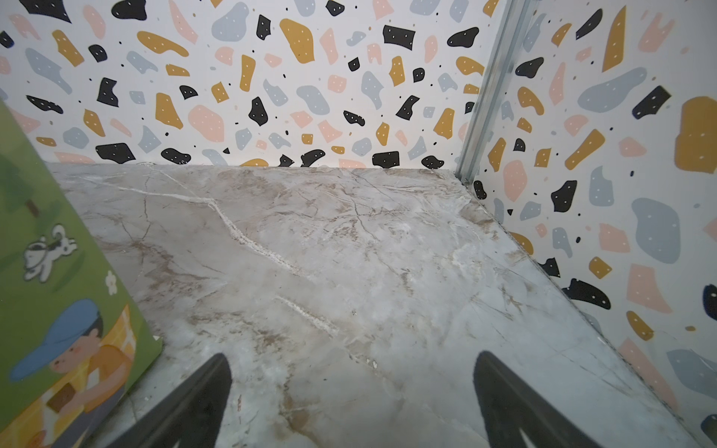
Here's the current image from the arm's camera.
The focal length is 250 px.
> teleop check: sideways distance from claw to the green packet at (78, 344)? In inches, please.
left: 5 in
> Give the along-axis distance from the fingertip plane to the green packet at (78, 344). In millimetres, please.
24 mm
